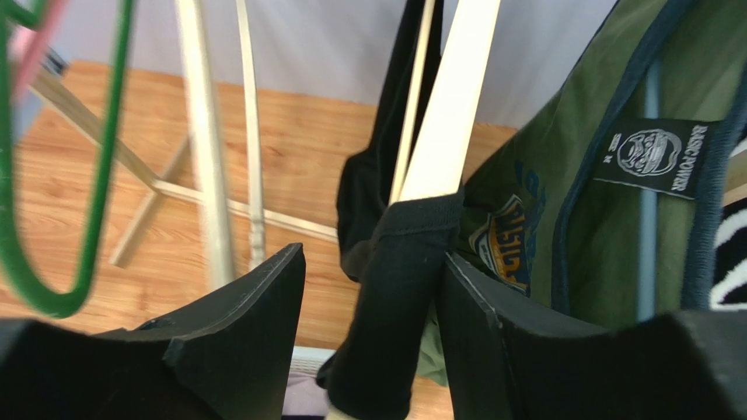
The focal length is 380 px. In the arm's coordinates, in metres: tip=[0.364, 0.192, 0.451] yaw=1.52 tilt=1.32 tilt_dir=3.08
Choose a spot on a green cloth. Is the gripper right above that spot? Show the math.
Green cloth: at (707, 66)
Spot straight below the gripper: (359, 348)
Gap right in the picture ≈ 0.164 m
Gap up in the picture ≈ 0.090 m
Picture right, in the arm's axes = (cos(yaw), sin(yaw)) = (cos(1.52), sin(1.52)) = (0.051, 0.999)
Picture up, in the arm's axes = (-sin(yaw), cos(yaw)) = (-0.999, 0.051)
Move = gap right × picture right + gap up × picture up = 0.164 × (0.051, 0.999) + 0.090 × (-0.999, 0.051) = (-0.082, 0.168) m
Target = tip + move = (0.364, 0.192) + (-0.082, 0.168) = (0.282, 0.360) m
Length of the move = √((-0.082)² + 0.168²) = 0.187 m
Lined up (within 0.02 m)? 0.187 ≥ 0.02, so no
